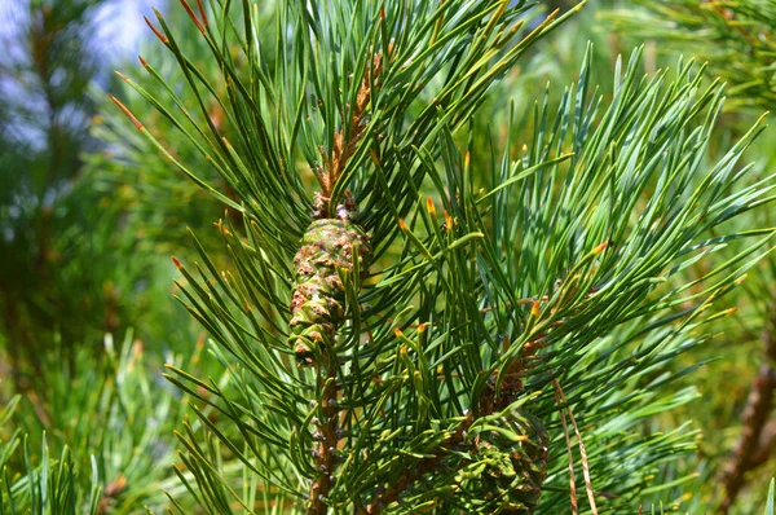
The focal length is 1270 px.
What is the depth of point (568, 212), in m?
0.417
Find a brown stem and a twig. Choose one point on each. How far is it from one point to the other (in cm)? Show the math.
Brown stem: pixel (352, 137), depth ≈ 42.4 cm
Twig: pixel (326, 438), depth ≈ 42.9 cm
Difference across the image ≈ 10.1 cm
Depth difference = 42.9 - 42.4 = 0.5 cm
Straight-line distance = sqrt(difference across the image^2 + depth difference^2) = sqrt(10.1^2 + 0.5^2) = 10.1 cm
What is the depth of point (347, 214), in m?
0.422
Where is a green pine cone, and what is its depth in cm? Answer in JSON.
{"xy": [322, 284], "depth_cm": 40.7}
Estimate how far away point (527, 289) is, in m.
0.426
